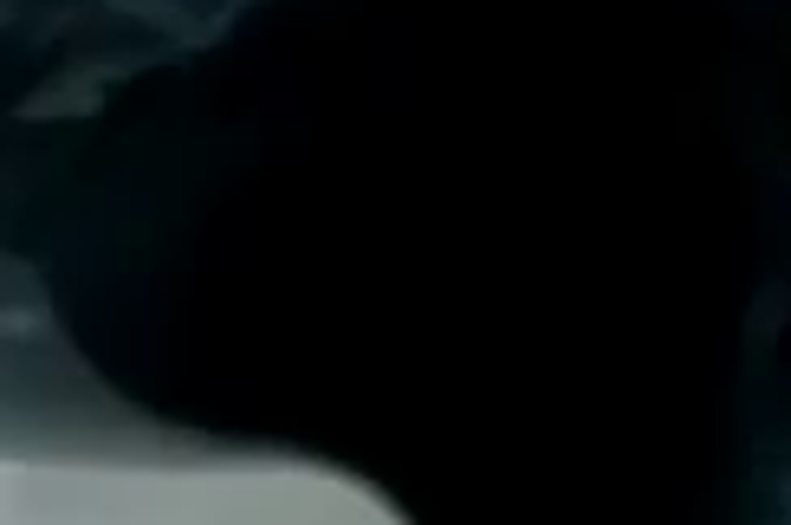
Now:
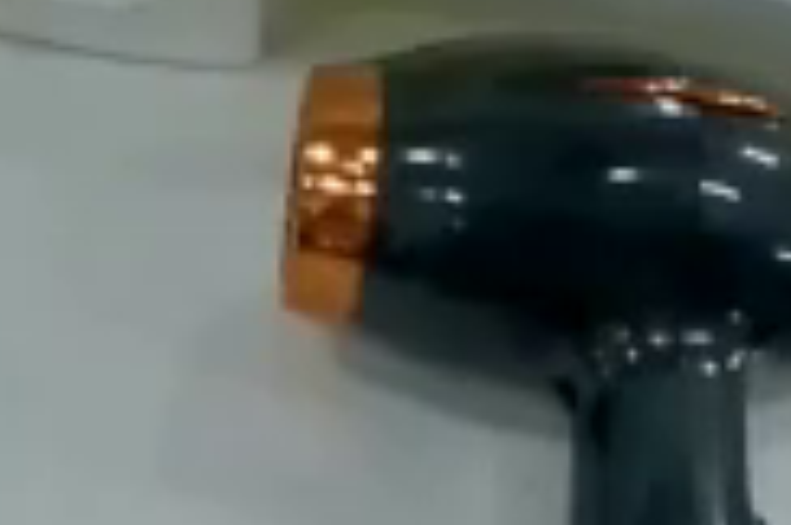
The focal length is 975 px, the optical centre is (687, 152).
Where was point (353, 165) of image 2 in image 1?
moved
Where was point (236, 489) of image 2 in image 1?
out of view
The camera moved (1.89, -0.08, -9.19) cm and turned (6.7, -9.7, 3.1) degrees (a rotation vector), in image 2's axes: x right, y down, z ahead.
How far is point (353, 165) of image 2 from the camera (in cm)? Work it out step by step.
Match in image 1: it moved, so can't triangulate
Estimated depth ≈ 18.5 cm
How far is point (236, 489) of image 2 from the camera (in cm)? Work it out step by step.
Match in image 1: out of view, so can't triangulate
Estimated depth ≈ 20.2 cm
